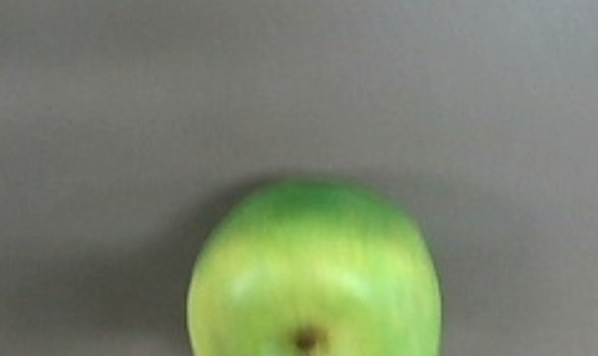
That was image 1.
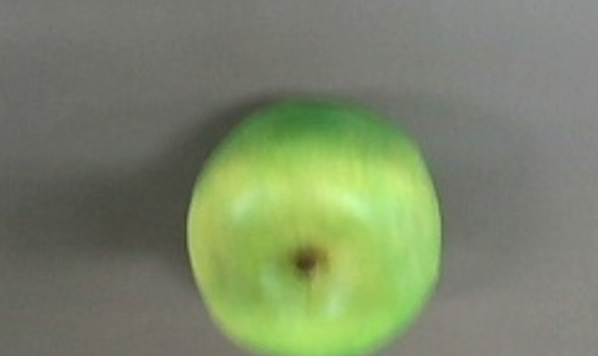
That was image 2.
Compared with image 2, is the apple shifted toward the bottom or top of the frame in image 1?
bottom

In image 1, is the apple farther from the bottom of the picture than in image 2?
no

